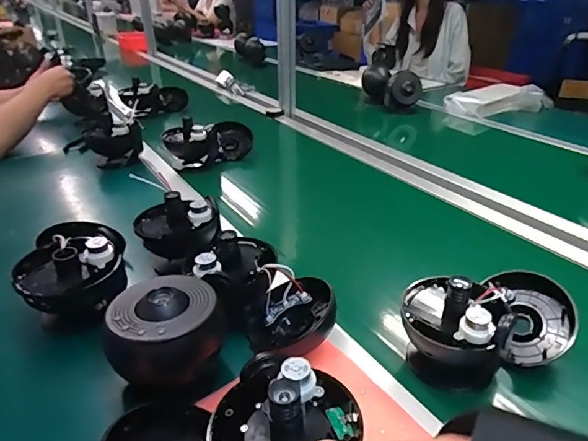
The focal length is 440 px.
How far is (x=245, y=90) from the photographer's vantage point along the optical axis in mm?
1580

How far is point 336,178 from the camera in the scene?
1445 mm

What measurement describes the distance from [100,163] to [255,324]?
2.286 ft

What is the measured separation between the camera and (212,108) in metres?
1.691

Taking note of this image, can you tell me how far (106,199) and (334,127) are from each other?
673mm

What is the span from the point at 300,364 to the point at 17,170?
0.979 meters

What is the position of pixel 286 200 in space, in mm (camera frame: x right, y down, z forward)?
(-25, -68, 1537)

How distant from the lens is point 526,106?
1389 mm

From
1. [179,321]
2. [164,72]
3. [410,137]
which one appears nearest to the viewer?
[179,321]

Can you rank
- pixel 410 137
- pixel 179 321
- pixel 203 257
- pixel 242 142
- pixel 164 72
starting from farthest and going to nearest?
pixel 164 72
pixel 410 137
pixel 242 142
pixel 203 257
pixel 179 321

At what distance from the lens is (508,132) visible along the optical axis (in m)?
1.299

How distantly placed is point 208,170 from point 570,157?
883 millimetres

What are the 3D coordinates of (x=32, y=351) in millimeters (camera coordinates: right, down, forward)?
(-299, 151, 526)

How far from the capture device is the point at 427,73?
1.942 metres

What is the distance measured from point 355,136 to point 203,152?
460 millimetres

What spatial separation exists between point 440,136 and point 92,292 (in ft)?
6.008

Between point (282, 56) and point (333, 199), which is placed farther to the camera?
point (333, 199)

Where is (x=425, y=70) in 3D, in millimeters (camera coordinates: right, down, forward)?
(594, -680, 1938)

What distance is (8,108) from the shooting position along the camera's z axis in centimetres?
106.5

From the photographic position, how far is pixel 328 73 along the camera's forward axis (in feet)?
6.119

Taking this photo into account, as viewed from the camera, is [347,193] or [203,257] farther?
[347,193]

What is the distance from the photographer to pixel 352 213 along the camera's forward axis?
1480 millimetres
